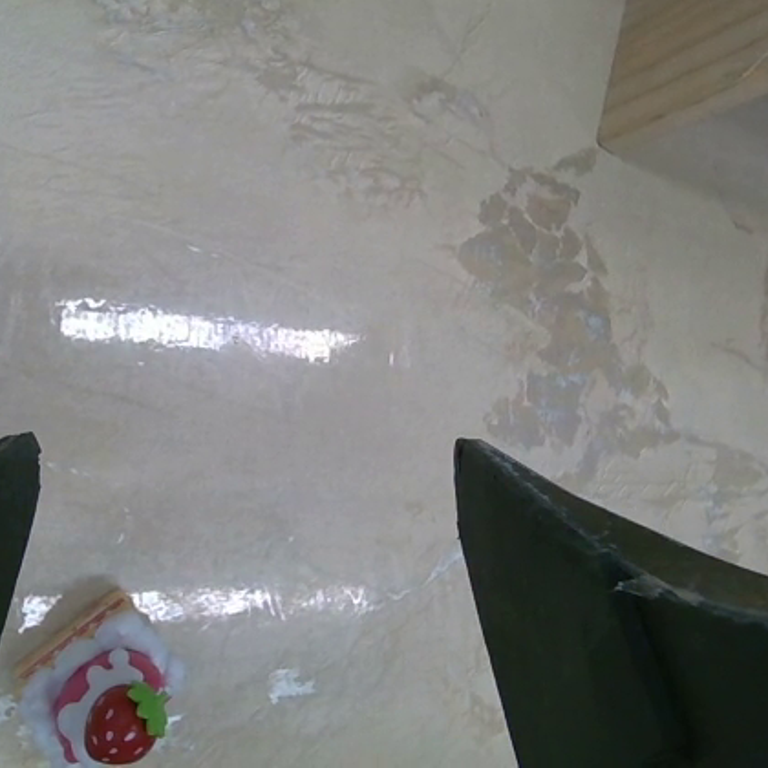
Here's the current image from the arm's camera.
Is the small strawberry-topped toy at 103,712 positioned less than 70 mm from the arm's fingertips?
Answer:
No
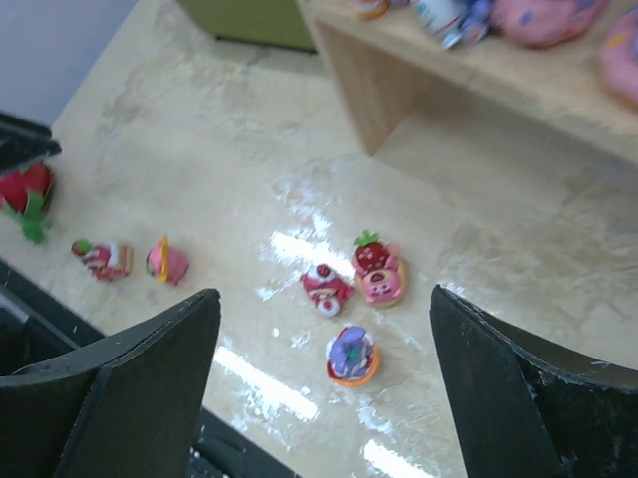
Is the strawberry-topped bear at 377,267 positioned less than 100 mm from the arm's fingertips?
Answer:
No
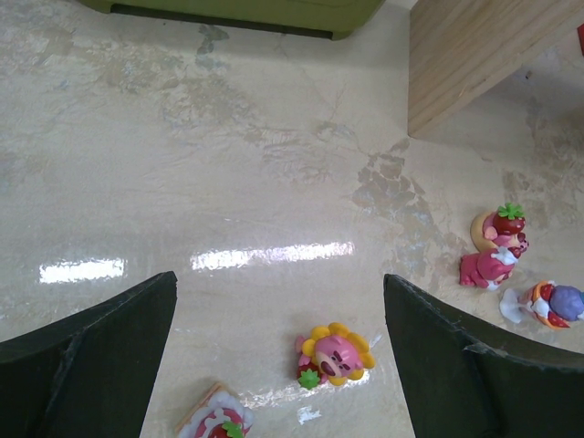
Is the flower-topped bear at 337,354 positioned less than 200 mm from the arm's fingertips?
Answer:
Yes
